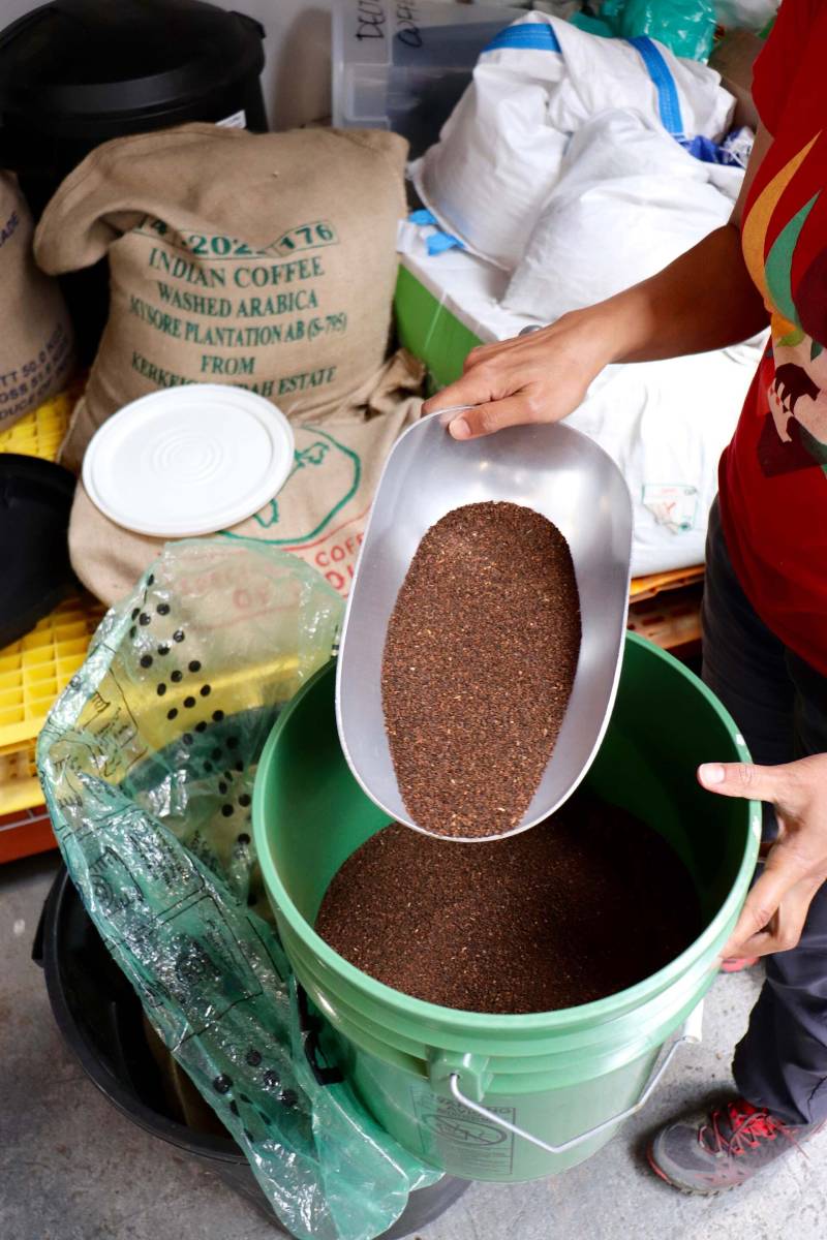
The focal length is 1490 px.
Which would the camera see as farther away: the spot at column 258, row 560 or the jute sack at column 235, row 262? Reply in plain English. I think the jute sack at column 235, row 262.
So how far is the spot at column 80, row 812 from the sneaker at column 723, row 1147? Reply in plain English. About 0.91 m, straight-line.
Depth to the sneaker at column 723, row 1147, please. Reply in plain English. Looks like 1.81 m.
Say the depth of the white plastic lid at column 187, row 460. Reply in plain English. I'd estimate 2.05 m.
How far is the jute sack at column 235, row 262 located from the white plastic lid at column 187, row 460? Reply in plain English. Close to 0.28 m.
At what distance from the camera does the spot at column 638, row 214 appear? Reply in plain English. Estimated at 2.07 m.
